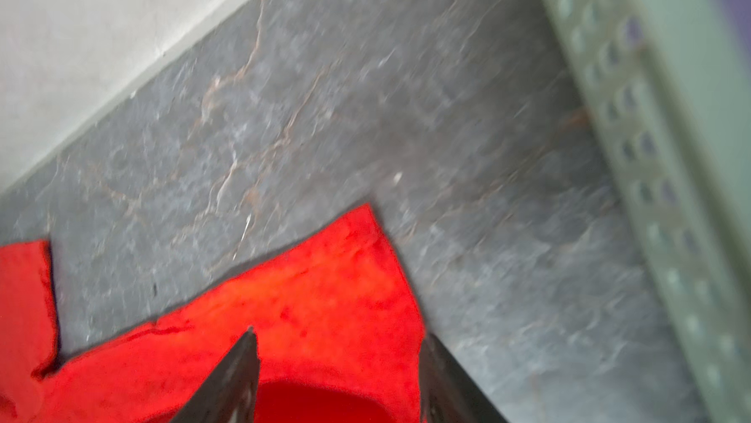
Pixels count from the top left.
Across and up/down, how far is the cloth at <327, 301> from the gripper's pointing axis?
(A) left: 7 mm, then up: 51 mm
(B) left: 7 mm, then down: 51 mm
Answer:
B
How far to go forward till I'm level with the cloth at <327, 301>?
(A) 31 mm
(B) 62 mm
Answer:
B
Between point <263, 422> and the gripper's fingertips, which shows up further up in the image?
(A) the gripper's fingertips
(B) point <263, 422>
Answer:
A
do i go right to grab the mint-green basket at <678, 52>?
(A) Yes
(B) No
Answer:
A
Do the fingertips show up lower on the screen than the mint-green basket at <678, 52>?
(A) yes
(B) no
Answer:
A
